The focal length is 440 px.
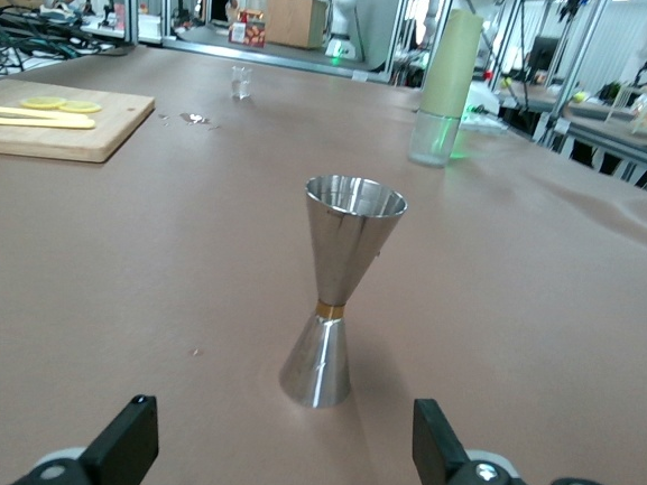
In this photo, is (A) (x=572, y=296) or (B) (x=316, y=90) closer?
(A) (x=572, y=296)

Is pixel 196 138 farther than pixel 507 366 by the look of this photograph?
Yes

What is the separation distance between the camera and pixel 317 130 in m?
0.825

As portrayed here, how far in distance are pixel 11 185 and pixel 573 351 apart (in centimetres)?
50.2

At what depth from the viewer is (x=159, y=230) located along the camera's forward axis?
1.224ft

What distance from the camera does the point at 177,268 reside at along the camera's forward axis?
1.060 feet

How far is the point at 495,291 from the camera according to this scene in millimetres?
374

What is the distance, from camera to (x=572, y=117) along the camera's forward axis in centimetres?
193.1

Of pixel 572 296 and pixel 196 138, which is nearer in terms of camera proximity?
pixel 572 296

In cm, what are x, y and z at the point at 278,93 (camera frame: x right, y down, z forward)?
(-12.1, -40.0, 116.1)

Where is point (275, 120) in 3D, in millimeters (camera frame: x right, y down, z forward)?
(-95, -239, 846)

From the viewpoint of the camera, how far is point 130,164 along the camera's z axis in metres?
0.505

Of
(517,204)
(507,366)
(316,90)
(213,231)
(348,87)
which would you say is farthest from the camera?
(348,87)

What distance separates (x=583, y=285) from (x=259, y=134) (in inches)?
20.52

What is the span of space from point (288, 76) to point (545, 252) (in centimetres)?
128.4

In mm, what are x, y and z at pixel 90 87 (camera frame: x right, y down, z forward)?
(-465, -308, 848)

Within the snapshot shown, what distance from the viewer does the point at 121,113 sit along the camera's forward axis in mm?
639

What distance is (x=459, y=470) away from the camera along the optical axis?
0.109m

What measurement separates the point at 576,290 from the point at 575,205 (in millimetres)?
305

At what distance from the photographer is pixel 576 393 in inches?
10.76

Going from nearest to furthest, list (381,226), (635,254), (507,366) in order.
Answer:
1. (381,226)
2. (507,366)
3. (635,254)

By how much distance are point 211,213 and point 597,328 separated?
1.143 feet

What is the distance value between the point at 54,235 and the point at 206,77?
99.2 cm
